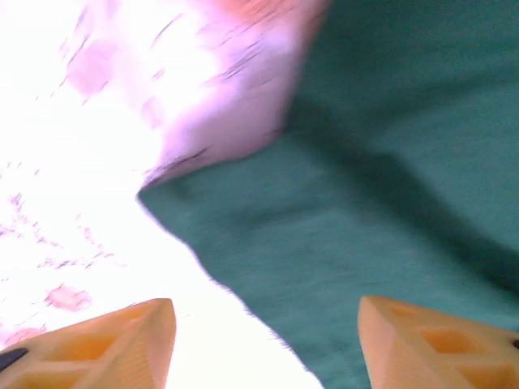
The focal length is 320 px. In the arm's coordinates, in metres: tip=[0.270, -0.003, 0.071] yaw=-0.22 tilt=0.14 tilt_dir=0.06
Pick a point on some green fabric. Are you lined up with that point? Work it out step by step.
Green fabric: pixel (384, 194)
Going straight down, the gripper lands at: (252, 232)
Error right in the image ≈ 0.059 m
Error up in the image ≈ 0.013 m
Image right, in the arm's axes = (cos(yaw), sin(yaw)) = (cos(-0.22), sin(-0.22)) = (0.976, -0.218)
Image up, in the arm's axes = (-sin(yaw), cos(yaw)) = (0.218, 0.976)
Move = error right · image right + error up · image up = 0.059 · (0.976, -0.218) + 0.013 · (0.218, 0.976) = (0.060, 0.000) m
Goal = tip + move = (0.270, -0.003) + (0.060, 0.000) = (0.330, -0.003) m
Length of the move = √(0.060² + 0.000²) = 0.060 m
Lined up (within 0.02 m)? 0.060 ≥ 0.02, so no
